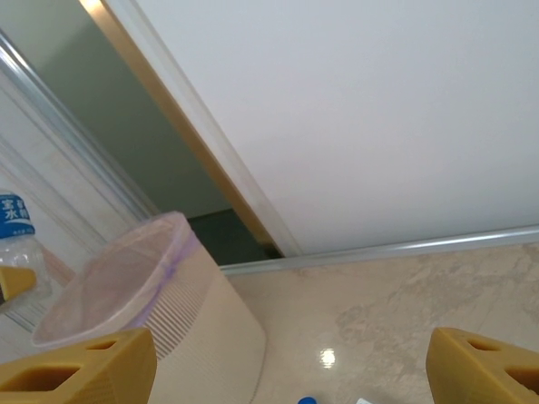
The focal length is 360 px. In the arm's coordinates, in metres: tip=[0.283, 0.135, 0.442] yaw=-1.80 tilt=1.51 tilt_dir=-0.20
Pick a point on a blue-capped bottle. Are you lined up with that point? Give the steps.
Blue-capped bottle: pixel (23, 286)
Going straight down, the gripper lands: below the picture
Gap right in the picture ≈ -0.316 m
Gap up in the picture ≈ 0.203 m
Picture right, in the arm's axes = (cos(yaw), sin(yaw)) = (cos(-1.80), sin(-1.80)) = (-0.227, -0.974)
Picture up, in the arm's axes = (-sin(yaw), cos(yaw)) = (0.974, -0.227)
Move = gap right * picture right + gap up * picture up = -0.316 * (-0.227, -0.974) + 0.203 * (0.974, -0.227) = (0.269, 0.262) m
Target = tip + move = (0.283, 0.135) + (0.269, 0.262) = (0.552, 0.397) m
Distance to move = sqrt(0.269^2 + 0.262^2) = 0.376 m
Lined up (within 0.02 m)? 0.376 >= 0.02, so no
